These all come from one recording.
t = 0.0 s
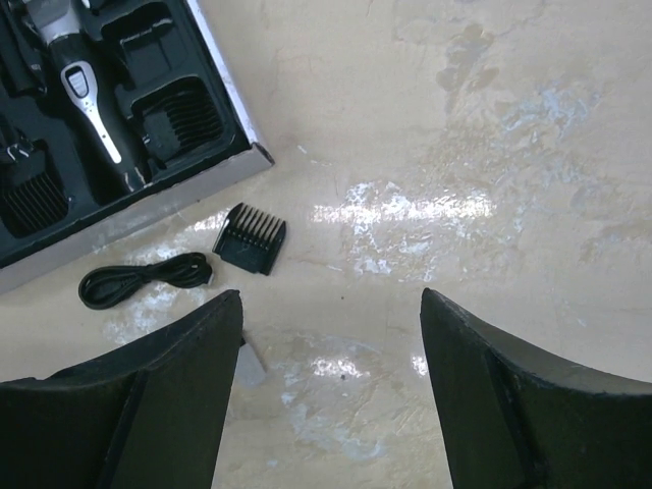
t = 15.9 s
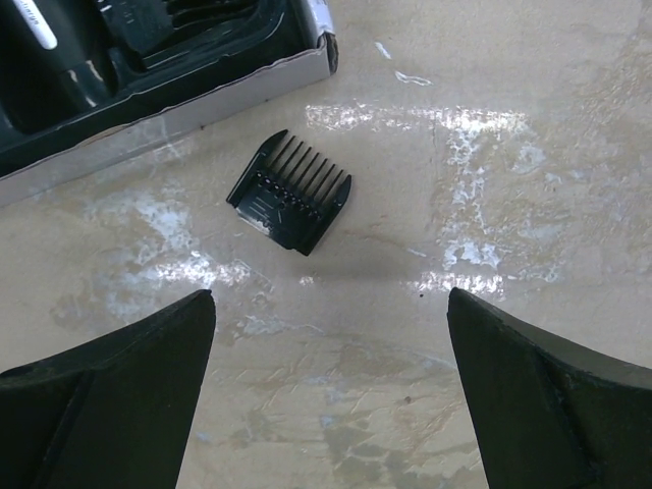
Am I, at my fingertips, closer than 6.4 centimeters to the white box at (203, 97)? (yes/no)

no

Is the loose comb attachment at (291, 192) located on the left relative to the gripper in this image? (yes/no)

yes

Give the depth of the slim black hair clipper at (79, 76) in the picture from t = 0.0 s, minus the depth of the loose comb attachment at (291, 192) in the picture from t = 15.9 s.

9.0 centimeters

